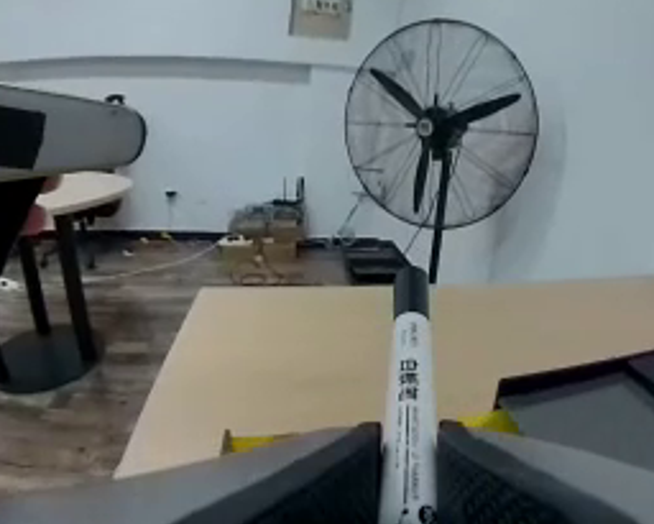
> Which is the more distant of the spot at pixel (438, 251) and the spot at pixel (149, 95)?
The spot at pixel (149, 95) is farther.
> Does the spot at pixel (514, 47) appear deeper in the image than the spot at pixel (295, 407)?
Yes.
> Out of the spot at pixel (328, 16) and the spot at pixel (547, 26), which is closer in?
The spot at pixel (547, 26) sits closer.
